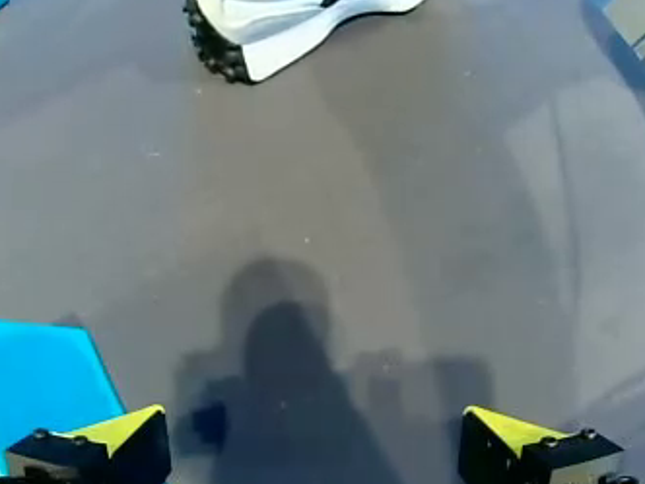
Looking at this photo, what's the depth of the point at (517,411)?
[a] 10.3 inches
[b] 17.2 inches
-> [a] 10.3 inches
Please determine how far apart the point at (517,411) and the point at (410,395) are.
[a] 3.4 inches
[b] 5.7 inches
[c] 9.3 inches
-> [a] 3.4 inches
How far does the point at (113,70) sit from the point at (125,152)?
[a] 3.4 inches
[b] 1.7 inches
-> [a] 3.4 inches
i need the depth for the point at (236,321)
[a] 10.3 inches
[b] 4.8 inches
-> [a] 10.3 inches
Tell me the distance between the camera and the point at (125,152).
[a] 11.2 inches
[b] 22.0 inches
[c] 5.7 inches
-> [a] 11.2 inches
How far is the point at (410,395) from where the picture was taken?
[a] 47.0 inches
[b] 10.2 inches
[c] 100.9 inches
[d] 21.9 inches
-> [b] 10.2 inches
